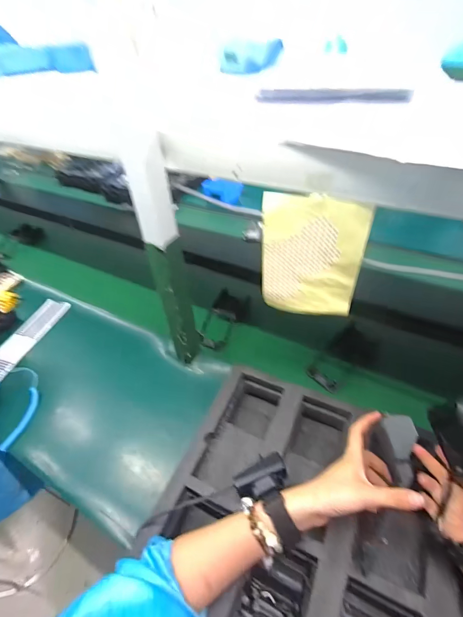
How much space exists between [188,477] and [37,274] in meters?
1.122

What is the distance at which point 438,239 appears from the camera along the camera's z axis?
1062mm

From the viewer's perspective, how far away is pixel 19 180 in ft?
5.937

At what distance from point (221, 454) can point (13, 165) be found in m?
2.068

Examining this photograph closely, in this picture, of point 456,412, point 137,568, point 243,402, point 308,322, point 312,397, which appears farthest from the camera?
point 308,322

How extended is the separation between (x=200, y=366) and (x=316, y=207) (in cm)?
44.8

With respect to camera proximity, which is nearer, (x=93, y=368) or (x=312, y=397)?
(x=312, y=397)

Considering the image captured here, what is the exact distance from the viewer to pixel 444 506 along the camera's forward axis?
38.8 centimetres

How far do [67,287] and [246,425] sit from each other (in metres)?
1.088

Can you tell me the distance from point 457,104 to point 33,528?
5.429 ft

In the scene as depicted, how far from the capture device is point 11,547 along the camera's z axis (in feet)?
3.485

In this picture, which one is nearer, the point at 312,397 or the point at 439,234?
the point at 312,397

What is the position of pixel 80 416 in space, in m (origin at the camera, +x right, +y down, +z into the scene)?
(-0.408, 0.292, 0.832)

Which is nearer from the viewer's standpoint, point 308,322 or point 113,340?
point 308,322

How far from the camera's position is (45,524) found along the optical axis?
44.58 inches

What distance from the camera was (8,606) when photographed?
3.221ft

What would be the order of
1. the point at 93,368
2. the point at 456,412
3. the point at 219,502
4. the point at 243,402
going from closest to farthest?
1. the point at 456,412
2. the point at 219,502
3. the point at 243,402
4. the point at 93,368

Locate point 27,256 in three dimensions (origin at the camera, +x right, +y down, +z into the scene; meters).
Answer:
(-0.786, -0.199, 1.187)

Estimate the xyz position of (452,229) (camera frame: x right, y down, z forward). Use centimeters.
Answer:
(72.5, -25.9, 101.2)

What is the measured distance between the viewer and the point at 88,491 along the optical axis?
0.794m

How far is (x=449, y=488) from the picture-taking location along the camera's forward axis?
1.309ft

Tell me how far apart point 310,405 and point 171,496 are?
0.263m

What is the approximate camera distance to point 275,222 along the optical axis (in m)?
0.381
